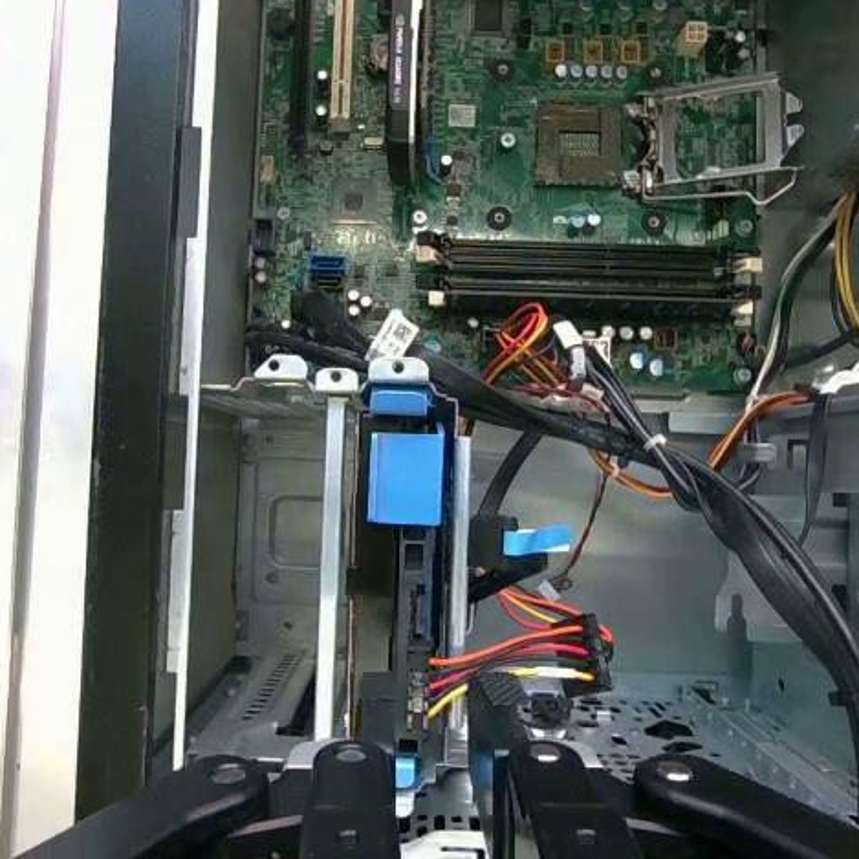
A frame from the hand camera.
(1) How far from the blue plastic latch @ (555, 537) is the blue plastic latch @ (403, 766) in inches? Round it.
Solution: About 3 inches
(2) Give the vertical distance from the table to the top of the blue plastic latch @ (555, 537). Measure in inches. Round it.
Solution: About 7 inches
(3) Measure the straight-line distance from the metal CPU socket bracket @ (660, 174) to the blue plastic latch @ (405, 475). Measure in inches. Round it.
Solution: About 9 inches
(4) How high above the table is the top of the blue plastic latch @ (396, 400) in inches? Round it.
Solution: About 6 inches
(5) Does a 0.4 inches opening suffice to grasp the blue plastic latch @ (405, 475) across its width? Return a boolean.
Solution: False
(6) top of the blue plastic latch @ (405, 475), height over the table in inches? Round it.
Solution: About 6 inches
